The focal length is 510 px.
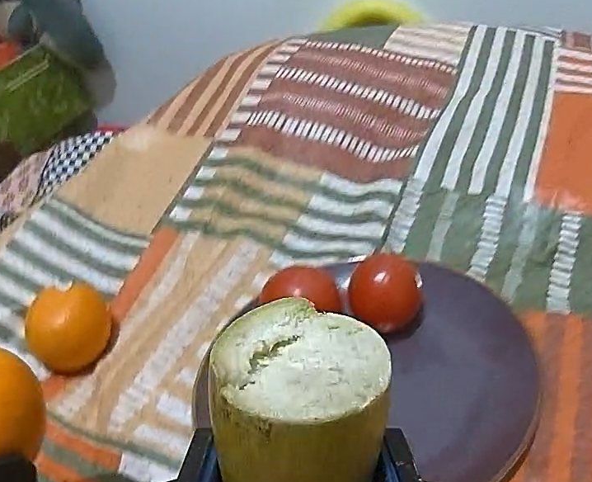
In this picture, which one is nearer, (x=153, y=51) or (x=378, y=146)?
(x=378, y=146)

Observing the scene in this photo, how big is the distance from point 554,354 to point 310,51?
41.5cm

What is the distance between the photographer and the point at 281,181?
0.452 meters

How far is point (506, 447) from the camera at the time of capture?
0.211 m

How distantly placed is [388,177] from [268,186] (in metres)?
0.105

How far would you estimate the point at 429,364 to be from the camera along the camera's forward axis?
0.280 meters

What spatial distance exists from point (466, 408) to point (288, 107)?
13.42 inches

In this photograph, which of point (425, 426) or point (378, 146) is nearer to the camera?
point (425, 426)

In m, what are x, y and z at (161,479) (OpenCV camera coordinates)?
(-0.073, 0.126, 0.245)

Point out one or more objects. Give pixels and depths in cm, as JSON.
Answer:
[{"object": "patchwork-clothed table", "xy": [473, 170], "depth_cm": 41.9}]

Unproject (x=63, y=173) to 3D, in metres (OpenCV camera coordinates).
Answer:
(-0.441, -0.140, 0.899)

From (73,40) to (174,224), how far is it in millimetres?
1280

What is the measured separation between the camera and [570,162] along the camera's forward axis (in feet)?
1.298

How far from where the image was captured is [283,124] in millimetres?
481

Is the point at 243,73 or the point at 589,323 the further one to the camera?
the point at 243,73

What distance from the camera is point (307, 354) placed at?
0.323 feet

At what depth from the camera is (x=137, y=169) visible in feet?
1.596

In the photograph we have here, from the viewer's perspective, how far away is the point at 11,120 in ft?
4.315
